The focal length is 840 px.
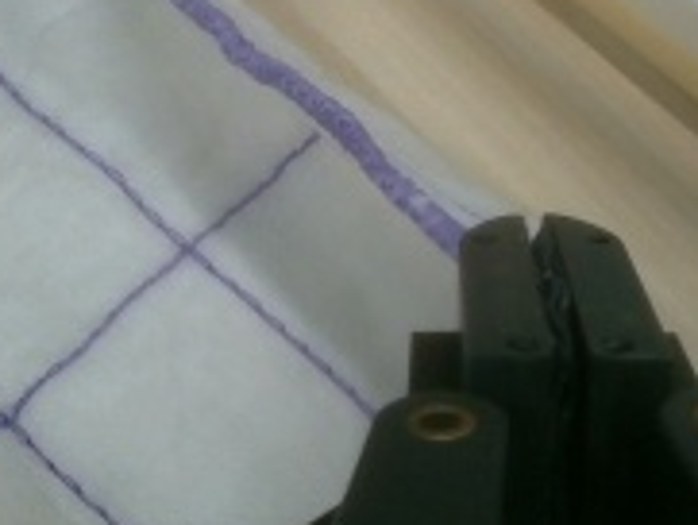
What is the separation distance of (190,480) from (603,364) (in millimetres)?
96

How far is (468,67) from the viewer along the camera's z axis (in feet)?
0.590

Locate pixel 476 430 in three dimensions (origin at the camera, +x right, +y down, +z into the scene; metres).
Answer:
(0.011, 0.014, 0.071)

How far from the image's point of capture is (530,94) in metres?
0.176

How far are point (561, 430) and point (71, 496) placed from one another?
4.01 inches

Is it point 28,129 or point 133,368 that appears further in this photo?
point 28,129

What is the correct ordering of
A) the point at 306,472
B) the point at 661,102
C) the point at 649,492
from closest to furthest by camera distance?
the point at 649,492, the point at 306,472, the point at 661,102

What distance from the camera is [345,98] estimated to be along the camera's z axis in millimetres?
179

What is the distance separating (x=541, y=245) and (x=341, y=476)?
0.063m

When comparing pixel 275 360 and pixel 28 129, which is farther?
pixel 28 129

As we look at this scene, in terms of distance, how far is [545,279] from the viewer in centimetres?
9.7

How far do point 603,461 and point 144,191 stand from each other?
0.122 metres

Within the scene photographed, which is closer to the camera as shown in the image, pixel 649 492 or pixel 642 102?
pixel 649 492

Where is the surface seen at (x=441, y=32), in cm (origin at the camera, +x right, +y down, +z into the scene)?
(2.1, -5.1, 18.4)

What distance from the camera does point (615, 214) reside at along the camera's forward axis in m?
0.164

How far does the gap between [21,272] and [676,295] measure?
12.7cm

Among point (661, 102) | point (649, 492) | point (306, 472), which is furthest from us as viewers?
point (661, 102)

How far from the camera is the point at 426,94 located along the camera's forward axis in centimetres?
17.8

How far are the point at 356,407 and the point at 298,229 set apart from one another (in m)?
0.038

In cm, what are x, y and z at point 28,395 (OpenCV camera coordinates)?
(-5.8, 2.4, 16.2)

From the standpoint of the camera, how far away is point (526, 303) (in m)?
0.088

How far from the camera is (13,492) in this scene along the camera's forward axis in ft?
0.510

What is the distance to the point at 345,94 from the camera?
18.0 cm
